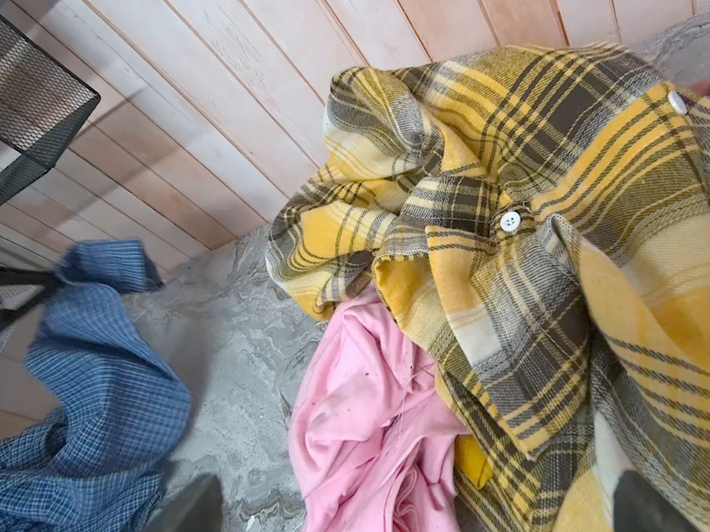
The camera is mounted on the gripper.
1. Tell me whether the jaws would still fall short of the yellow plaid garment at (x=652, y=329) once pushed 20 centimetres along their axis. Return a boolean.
false
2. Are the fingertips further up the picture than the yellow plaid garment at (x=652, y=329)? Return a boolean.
False.
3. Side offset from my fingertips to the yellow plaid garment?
9.9 centimetres right, approximately.
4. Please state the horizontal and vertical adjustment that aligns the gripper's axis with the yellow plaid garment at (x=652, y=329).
Go 9.9 centimetres right and 2.4 centimetres down.
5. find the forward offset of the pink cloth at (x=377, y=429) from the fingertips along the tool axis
Around 15.8 centimetres to go.
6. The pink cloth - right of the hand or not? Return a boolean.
false
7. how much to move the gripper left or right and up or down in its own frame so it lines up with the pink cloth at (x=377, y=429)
Move 2.3 centimetres left and 15.8 centimetres down.
